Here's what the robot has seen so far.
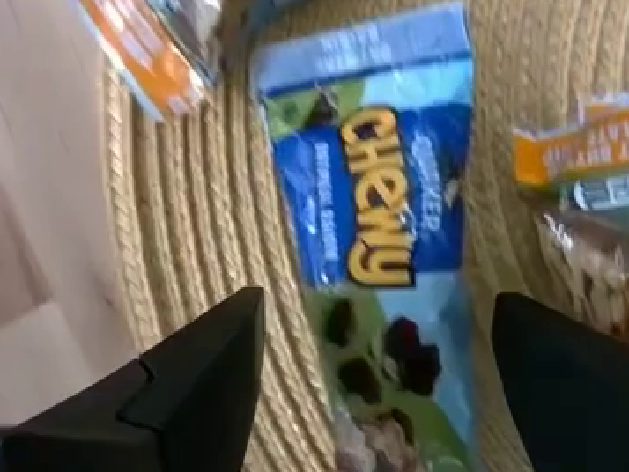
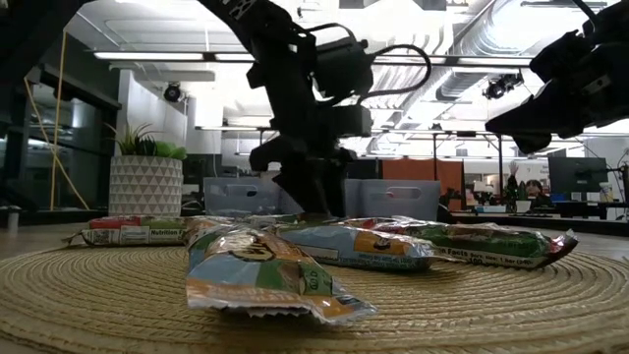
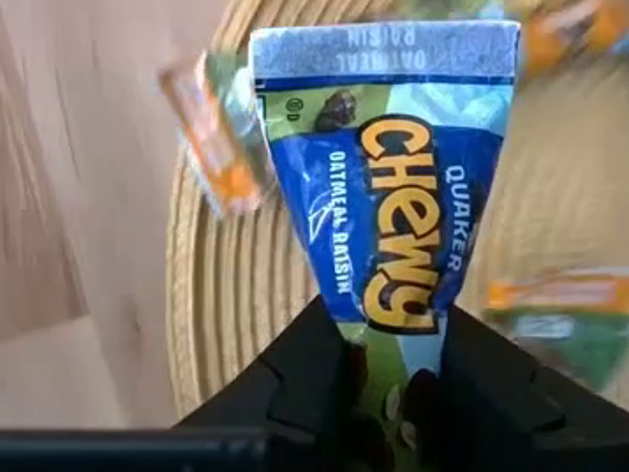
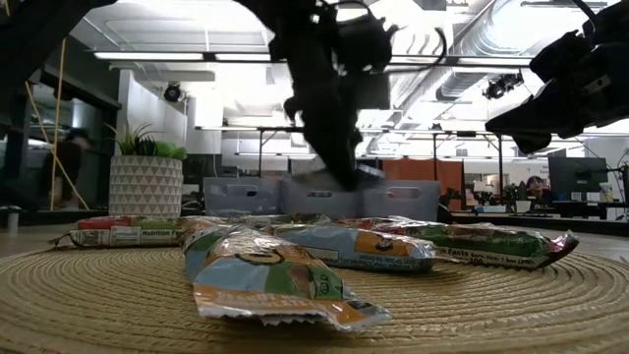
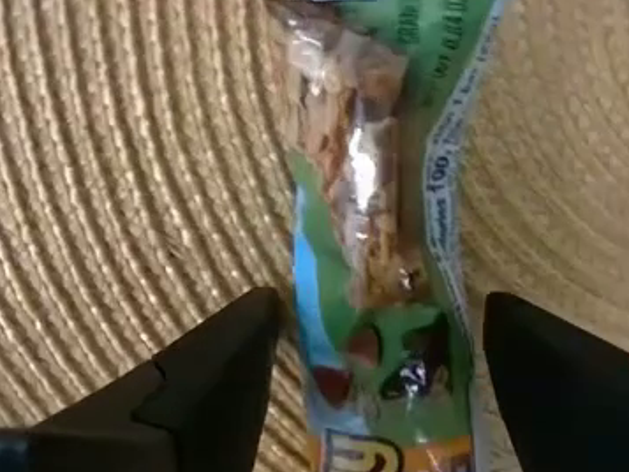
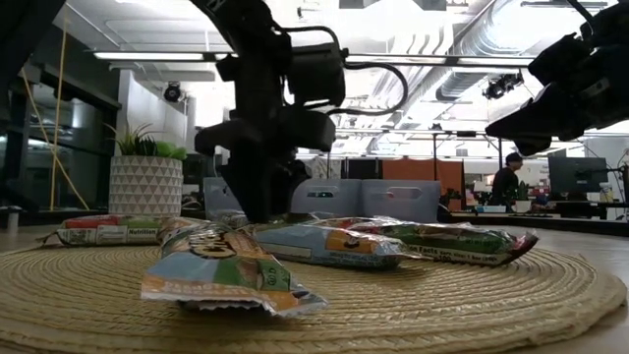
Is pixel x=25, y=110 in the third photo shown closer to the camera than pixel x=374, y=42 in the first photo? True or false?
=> False.
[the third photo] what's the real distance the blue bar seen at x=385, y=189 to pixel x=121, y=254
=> 10.3 centimeters.
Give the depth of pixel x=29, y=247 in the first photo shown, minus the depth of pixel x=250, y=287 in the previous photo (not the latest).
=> 2.5 centimeters.
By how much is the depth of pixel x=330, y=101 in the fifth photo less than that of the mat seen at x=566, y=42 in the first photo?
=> 2.8 centimeters.
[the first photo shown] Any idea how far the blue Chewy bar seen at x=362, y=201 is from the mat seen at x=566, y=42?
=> 5.7 centimeters.
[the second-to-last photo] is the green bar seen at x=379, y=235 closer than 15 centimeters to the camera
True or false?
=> True.
